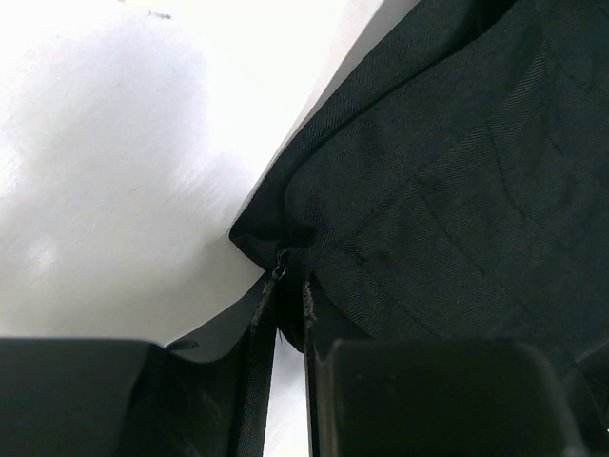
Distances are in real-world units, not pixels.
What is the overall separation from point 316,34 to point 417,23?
50 mm

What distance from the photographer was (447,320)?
0.641 feet

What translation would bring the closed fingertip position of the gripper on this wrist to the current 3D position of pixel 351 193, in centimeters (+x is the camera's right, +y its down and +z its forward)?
(2.6, -3.3, 1.2)

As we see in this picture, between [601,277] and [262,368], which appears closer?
[262,368]

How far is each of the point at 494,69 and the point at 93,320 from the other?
8.15 inches

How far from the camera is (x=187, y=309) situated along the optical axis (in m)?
0.139

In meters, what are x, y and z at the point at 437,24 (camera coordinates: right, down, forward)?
(0.059, -0.092, 0.164)

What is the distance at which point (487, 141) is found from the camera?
0.623 ft

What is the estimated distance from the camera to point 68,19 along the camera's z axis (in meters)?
0.105

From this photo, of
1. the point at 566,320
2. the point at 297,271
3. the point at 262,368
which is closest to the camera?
the point at 262,368

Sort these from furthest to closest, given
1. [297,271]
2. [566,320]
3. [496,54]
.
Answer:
[566,320] > [496,54] > [297,271]

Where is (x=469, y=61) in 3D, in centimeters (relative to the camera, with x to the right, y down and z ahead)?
(7.8, -8.1, 17.6)

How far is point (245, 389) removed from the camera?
0.072 m

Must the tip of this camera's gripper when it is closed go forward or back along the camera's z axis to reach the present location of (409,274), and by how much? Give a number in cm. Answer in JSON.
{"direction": "forward", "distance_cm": 3.1}

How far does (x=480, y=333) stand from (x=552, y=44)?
162mm

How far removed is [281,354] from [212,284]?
1.84 inches

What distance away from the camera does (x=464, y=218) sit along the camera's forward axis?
0.630 feet

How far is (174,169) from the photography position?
127 millimetres

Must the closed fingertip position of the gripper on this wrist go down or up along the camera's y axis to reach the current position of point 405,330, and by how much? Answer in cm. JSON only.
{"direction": "down", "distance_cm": 3.2}

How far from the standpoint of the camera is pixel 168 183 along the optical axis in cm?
12.7

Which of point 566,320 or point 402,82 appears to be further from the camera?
point 566,320

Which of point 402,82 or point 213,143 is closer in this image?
point 213,143

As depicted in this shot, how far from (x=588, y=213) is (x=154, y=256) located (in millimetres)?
253

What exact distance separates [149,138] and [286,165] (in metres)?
0.051

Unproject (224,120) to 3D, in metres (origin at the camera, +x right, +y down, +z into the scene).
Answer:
(-0.028, -0.039, 0.132)

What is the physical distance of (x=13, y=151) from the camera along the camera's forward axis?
0.345 ft

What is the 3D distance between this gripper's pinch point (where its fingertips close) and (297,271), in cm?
0.4
